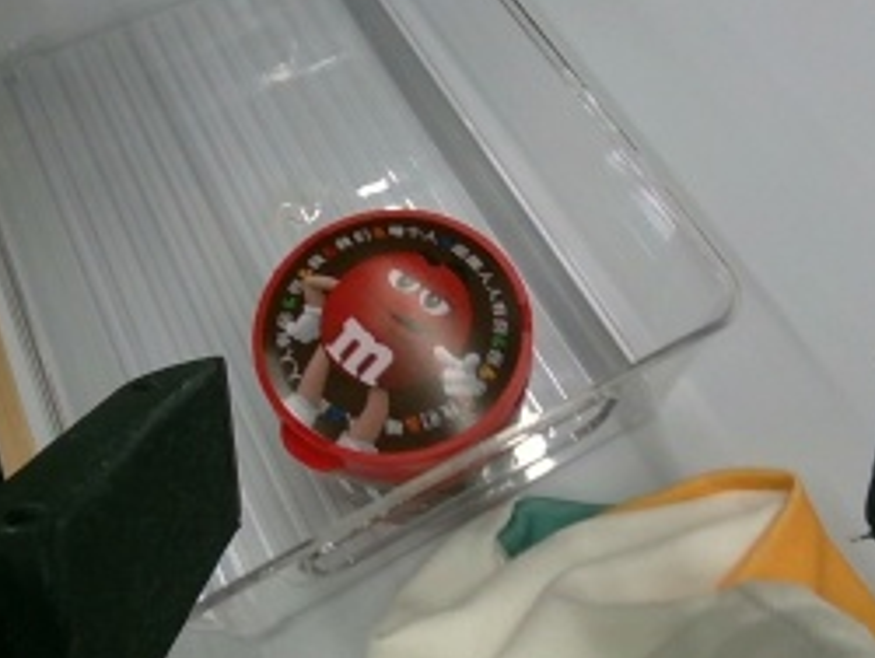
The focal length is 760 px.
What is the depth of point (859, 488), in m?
0.24
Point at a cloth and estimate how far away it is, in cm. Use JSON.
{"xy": [677, 631], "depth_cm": 15.2}
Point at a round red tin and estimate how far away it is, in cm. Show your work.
Position in the image: (393, 309)
Edge pixels: (264, 391), (521, 291)
Size in the image = sqrt((521 - 264)^2 + (391 - 291)^2) = 276 px
Physical size: about 6.2 cm
Depth = focal length * physical size / size in the image = 760 * 6.2 / 276 = 17.1 cm
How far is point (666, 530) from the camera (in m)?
0.20
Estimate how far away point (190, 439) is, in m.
0.08
